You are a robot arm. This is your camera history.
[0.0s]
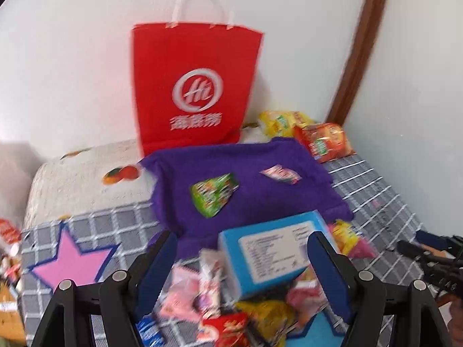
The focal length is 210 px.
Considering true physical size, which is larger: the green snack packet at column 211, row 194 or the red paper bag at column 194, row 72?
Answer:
the red paper bag
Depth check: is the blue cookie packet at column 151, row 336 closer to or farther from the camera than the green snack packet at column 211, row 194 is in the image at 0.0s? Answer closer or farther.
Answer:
closer
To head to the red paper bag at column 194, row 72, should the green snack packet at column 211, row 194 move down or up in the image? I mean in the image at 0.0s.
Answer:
up
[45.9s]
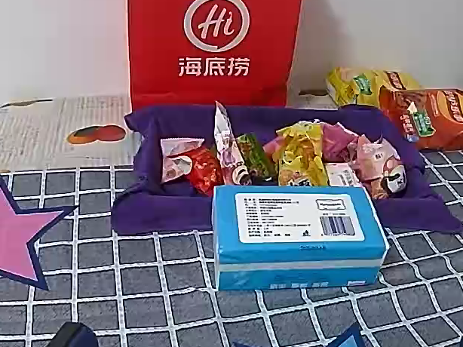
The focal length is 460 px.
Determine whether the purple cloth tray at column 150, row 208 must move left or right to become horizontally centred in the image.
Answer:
right
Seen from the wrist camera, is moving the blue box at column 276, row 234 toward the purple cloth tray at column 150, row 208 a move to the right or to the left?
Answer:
left
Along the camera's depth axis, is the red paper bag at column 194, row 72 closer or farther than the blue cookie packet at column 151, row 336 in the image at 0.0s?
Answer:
farther
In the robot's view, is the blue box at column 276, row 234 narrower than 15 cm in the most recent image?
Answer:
yes
